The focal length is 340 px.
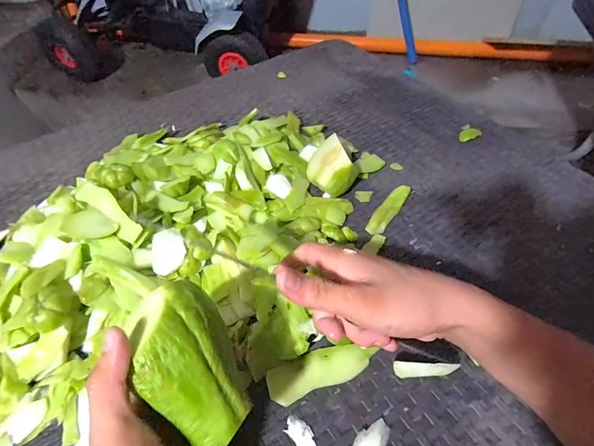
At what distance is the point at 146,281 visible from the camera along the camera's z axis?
363 mm

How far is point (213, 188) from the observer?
442mm

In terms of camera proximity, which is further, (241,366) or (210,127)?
(210,127)

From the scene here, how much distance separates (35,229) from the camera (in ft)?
1.30

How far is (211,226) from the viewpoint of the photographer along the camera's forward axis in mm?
414

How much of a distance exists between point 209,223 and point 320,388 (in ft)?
0.74

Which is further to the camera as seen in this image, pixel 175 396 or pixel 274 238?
pixel 274 238

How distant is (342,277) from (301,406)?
0.14 m

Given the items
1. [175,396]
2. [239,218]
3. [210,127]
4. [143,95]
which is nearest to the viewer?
[175,396]

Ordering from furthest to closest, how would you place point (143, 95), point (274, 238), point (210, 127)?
point (143, 95), point (210, 127), point (274, 238)

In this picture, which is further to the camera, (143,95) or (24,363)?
(143,95)

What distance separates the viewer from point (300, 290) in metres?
0.23

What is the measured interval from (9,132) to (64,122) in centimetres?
19.9

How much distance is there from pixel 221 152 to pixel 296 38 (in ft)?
4.16

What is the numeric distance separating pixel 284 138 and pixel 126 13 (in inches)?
52.58

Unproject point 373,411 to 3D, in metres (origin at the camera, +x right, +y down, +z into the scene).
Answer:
(0.070, 0.172, 0.309)

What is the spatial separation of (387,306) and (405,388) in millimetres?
139

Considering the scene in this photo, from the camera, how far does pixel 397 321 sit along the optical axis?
0.23 m

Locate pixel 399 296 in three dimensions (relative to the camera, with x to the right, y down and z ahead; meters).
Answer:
(0.071, 0.051, 0.236)

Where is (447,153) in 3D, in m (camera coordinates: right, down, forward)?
(0.234, -0.108, 0.527)

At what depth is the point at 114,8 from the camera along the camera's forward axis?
1.38 metres

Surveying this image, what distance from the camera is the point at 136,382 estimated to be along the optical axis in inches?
8.21

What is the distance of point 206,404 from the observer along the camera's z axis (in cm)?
21.5
